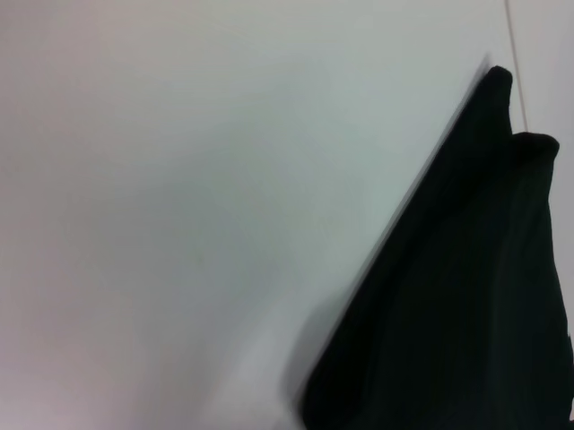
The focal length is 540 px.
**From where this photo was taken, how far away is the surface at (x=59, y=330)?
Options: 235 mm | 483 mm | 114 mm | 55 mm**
114 mm

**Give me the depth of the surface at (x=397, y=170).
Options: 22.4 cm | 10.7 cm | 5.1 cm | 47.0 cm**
22.4 cm

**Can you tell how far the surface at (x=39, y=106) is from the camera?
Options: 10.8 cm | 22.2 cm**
10.8 cm

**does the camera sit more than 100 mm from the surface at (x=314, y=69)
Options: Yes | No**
Yes

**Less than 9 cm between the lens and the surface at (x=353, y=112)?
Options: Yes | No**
No

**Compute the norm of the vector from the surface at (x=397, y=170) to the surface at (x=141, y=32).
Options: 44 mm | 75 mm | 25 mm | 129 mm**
129 mm

